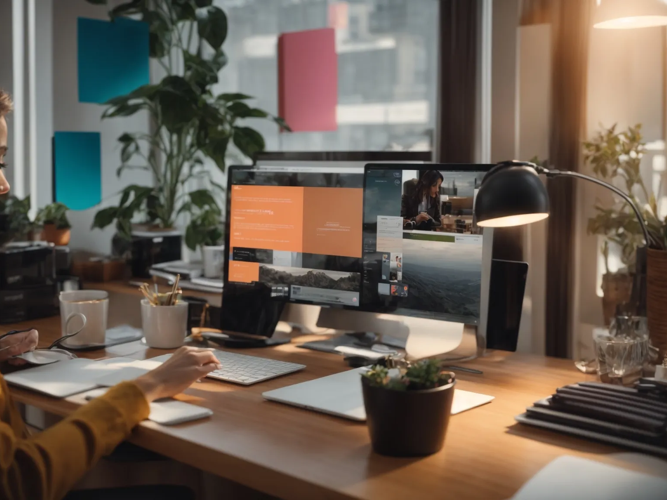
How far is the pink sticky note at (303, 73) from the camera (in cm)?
264.5
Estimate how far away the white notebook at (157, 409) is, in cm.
127.8
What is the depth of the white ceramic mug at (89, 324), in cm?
180.9
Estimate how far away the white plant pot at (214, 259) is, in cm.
234.8
